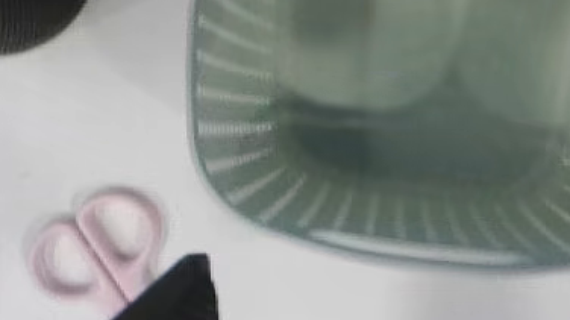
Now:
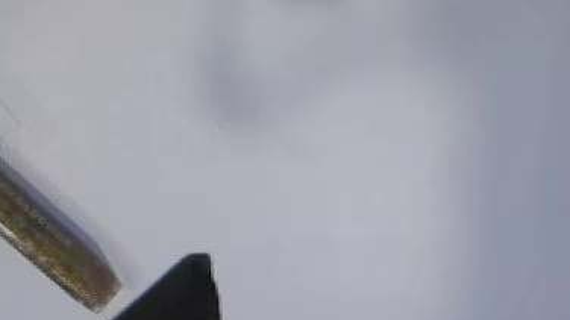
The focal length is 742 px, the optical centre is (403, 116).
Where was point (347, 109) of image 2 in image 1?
out of view
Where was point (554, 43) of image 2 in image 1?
out of view
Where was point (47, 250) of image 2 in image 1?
out of view
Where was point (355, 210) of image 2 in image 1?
out of view
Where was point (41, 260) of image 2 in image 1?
out of view
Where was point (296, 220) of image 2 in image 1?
out of view
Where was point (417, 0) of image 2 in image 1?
out of view
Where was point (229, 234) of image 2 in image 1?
out of view
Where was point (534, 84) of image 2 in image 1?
out of view
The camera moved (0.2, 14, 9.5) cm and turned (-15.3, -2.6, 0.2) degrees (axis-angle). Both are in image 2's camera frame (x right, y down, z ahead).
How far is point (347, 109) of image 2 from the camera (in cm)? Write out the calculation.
Match in image 1: out of view, so can't triangulate
Depth by eye ≈ 25.6 cm
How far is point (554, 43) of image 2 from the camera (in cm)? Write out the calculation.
Match in image 1: out of view, so can't triangulate
Depth by eye ≈ 25.1 cm
